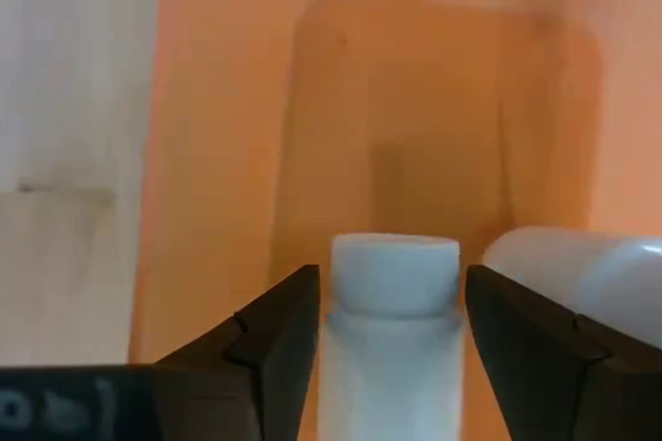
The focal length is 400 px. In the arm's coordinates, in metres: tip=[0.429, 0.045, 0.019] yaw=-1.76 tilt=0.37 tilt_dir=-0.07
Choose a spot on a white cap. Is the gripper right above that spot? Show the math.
White cap: at (395, 270)
Going straight down, the gripper lands at: (400, 288)
Gap right in the image ≈ -0.002 m
Gap up in the image ≈ 0.006 m
Image right, in the arm's axes = (cos(yaw), sin(yaw)) = (cos(-1.76), sin(-1.76)) = (-0.188, -0.982)
Image up, in the arm's axes = (-sin(yaw), cos(yaw)) = (0.982, -0.188)
Move = gap right * image right + gap up * image up = -0.002 * (-0.188, -0.982) + 0.006 * (0.982, -0.188) = (0.006, 0.001) m
Target = tip + move = (0.429, 0.045) + (0.006, 0.001) = (0.435, 0.046) m
Length of the move = sqrt(0.006^2 + 0.001^2) = 0.006 m
Lined up (within 0.02 m)? 0.006 < 0.02, so yes
